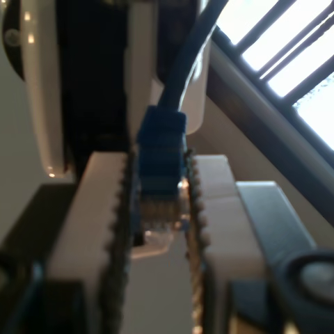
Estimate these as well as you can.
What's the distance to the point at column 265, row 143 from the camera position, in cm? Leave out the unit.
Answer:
262.6
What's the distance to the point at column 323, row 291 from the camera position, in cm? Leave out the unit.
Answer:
6.9
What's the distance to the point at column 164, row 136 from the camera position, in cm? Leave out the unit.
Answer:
12.8
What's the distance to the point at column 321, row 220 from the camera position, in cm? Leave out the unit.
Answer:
273.1
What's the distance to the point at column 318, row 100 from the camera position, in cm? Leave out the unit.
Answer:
252.0
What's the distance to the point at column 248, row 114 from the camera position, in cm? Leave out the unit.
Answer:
258.5
